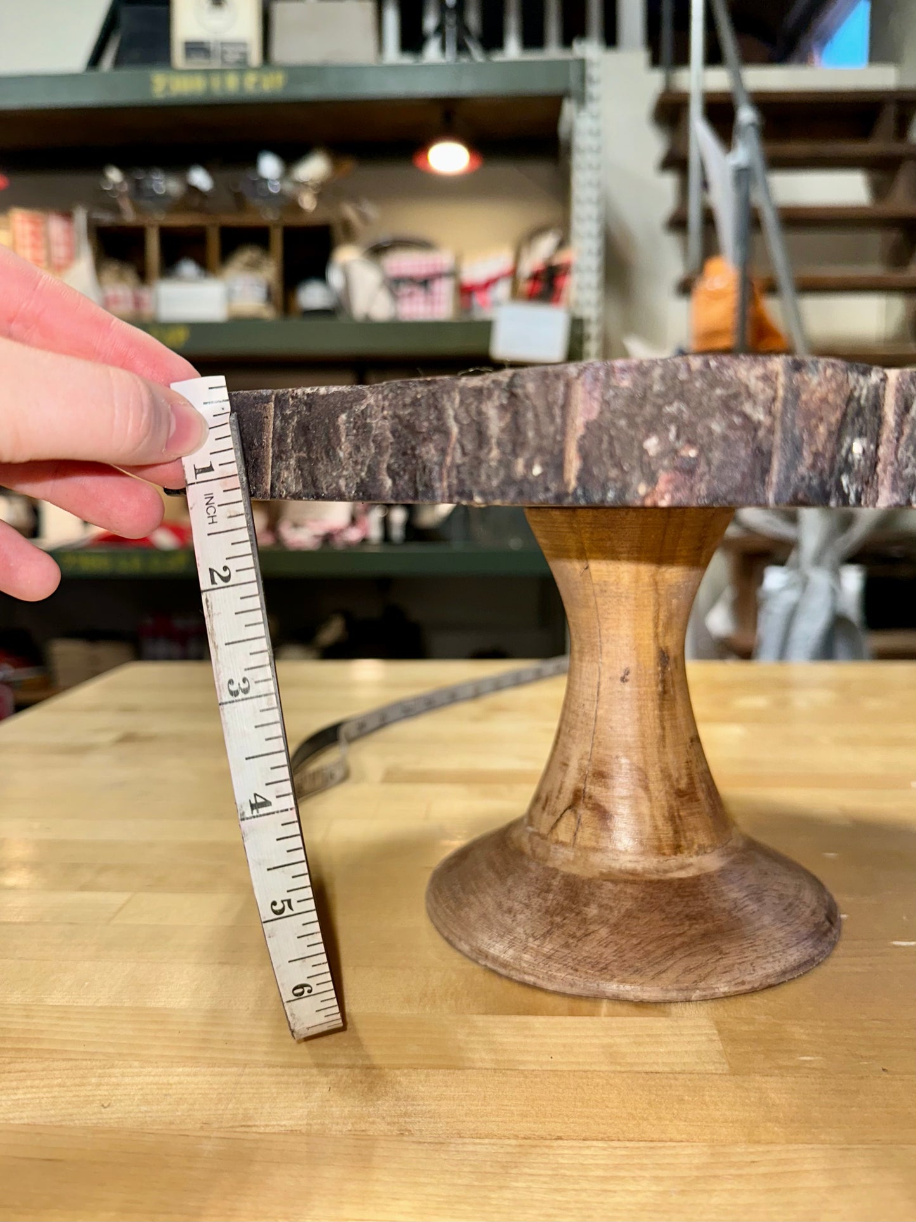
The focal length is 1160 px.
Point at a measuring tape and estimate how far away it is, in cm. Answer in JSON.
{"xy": [265, 715], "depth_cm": 27.0}
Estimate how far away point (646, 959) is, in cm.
28.4
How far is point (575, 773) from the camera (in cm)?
30.4
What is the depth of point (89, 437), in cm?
25.3
